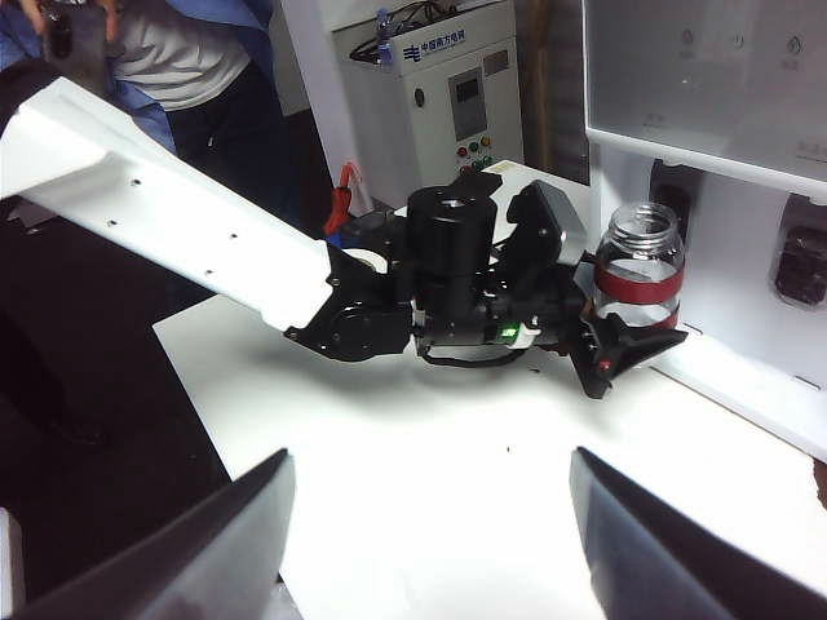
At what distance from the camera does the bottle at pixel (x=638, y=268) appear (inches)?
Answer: 16.8
